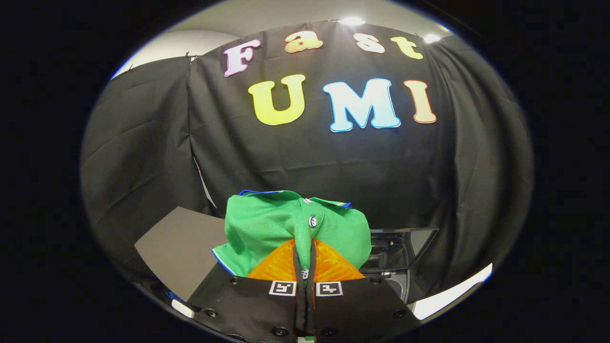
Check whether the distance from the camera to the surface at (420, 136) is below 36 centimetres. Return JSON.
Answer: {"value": false}
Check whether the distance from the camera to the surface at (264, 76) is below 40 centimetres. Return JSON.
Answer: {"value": false}
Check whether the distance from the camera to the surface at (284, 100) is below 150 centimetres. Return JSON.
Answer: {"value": true}
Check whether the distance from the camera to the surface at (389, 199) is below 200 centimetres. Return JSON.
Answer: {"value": true}
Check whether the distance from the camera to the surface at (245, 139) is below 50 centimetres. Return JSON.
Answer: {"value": false}
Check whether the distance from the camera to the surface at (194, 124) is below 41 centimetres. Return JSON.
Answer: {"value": false}
